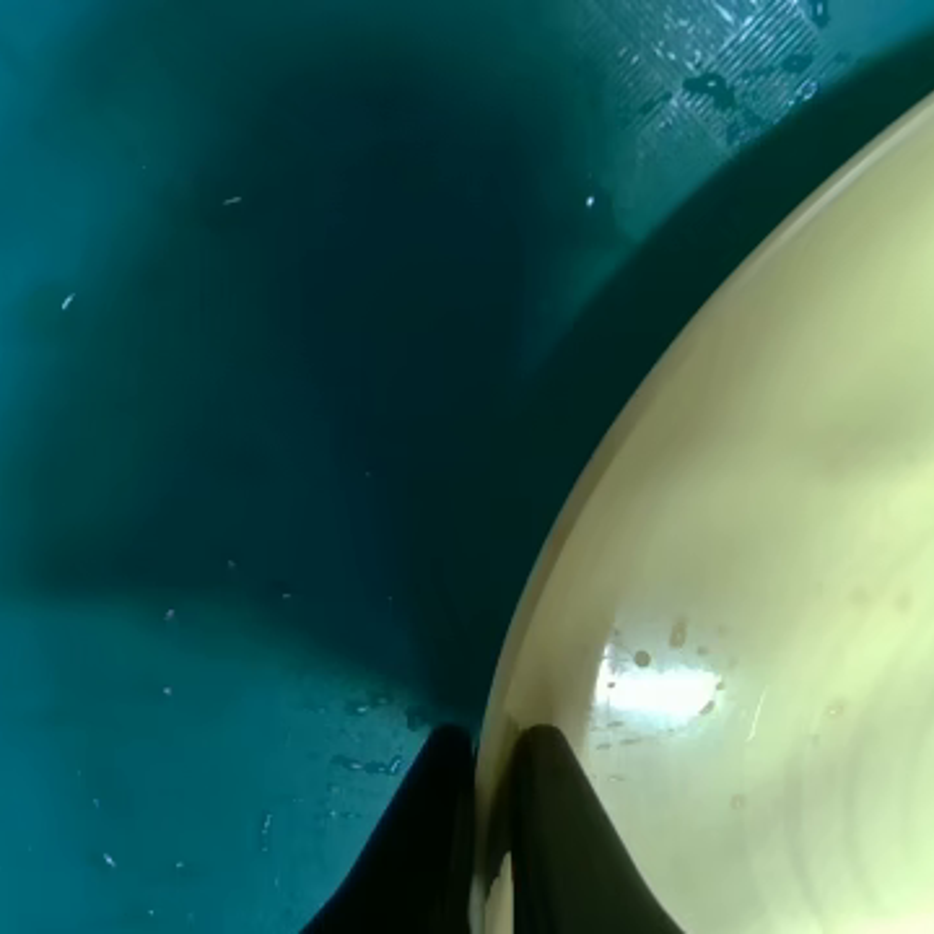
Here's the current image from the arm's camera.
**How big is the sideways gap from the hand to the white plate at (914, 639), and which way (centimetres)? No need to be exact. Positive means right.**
5

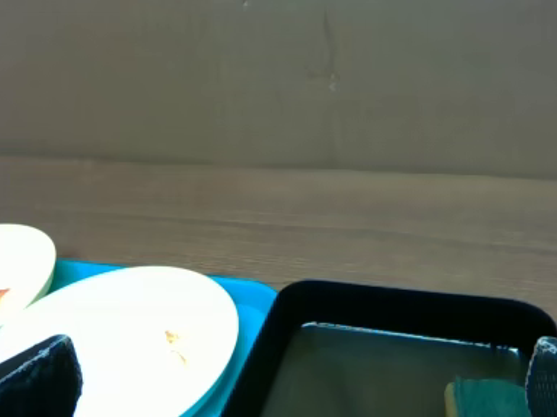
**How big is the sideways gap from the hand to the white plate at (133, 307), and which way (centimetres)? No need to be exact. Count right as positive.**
-14

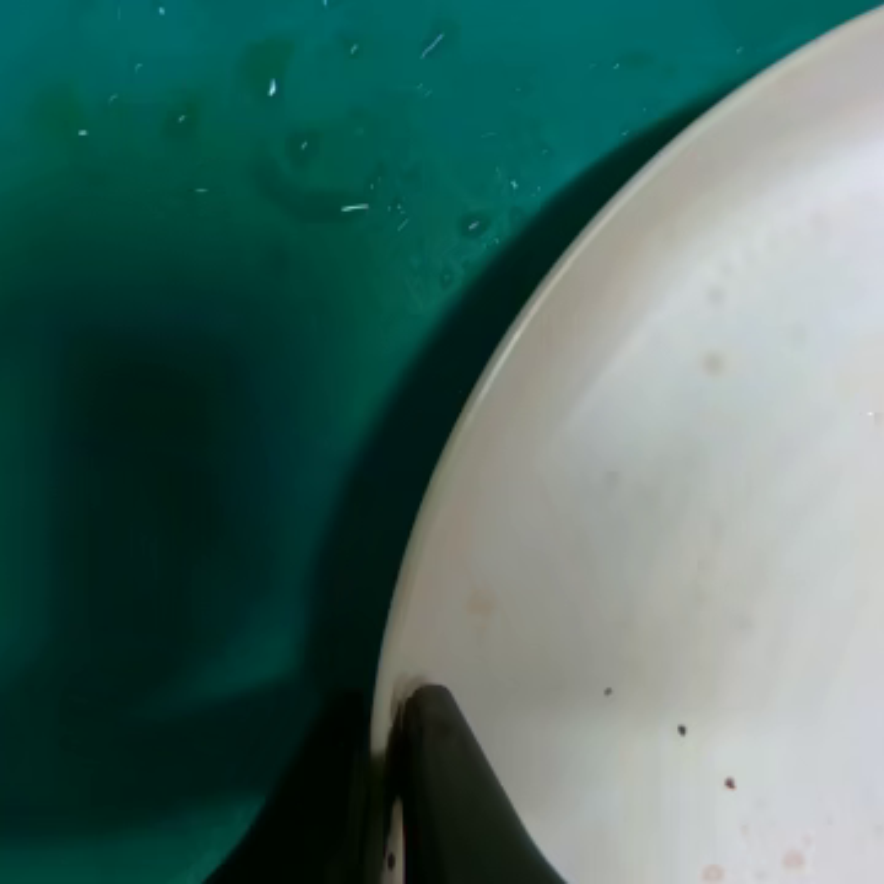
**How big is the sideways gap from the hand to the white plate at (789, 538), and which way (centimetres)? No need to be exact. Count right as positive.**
5

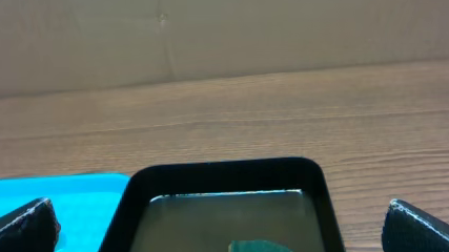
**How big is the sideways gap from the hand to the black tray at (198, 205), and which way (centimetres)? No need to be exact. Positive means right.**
-2

